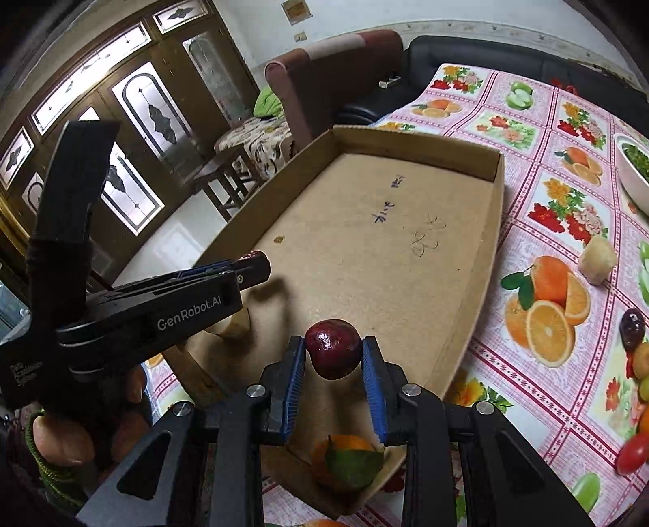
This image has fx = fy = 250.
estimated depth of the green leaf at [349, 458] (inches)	3.4
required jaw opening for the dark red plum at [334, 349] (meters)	0.026
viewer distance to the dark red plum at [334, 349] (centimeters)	11.1
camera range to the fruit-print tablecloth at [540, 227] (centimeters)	16.0
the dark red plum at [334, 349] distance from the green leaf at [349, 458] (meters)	0.051
